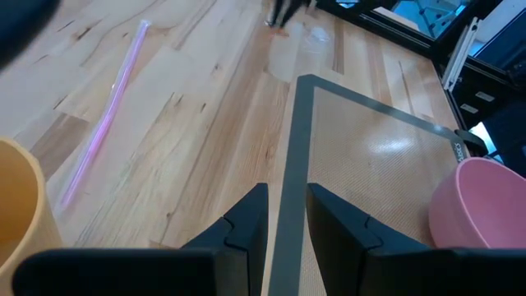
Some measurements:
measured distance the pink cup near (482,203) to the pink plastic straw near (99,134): 457 mm
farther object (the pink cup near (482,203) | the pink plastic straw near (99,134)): The pink cup
